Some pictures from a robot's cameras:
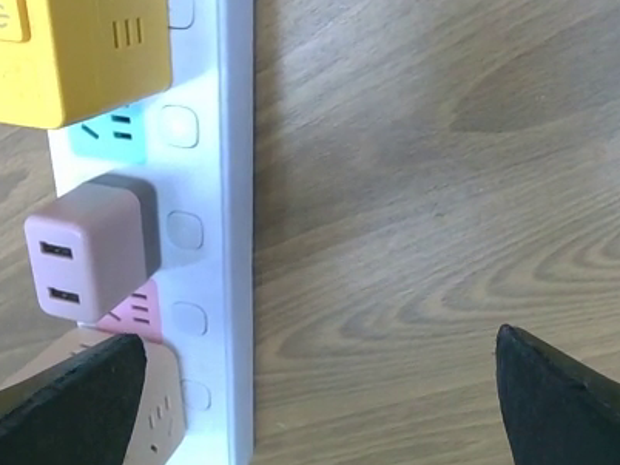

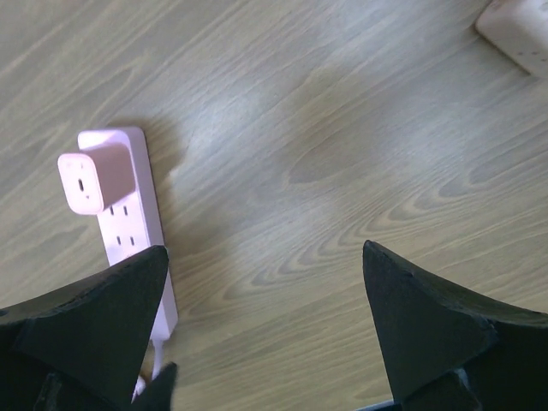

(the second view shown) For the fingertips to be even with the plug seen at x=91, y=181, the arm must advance 7.5 cm.
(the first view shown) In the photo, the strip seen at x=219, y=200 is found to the left of the gripper.
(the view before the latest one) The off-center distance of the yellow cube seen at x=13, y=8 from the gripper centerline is 7.6 cm to the left.
